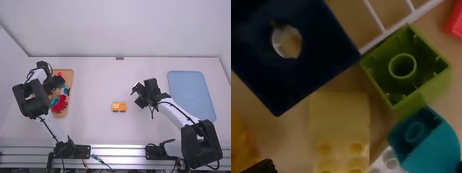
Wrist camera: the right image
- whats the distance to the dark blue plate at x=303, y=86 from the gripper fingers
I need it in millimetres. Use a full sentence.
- Measured from the fingertips, the dark blue plate at x=303, y=86 is 58 millimetres away.
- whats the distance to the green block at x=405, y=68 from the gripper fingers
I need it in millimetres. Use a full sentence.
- Measured from the fingertips, the green block at x=405, y=68 is 56 millimetres away.
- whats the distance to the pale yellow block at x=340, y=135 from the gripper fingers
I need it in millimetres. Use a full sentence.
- Measured from the fingertips, the pale yellow block at x=340, y=135 is 22 millimetres away.
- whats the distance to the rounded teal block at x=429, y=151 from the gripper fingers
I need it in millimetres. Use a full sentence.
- Measured from the fingertips, the rounded teal block at x=429, y=151 is 34 millimetres away.
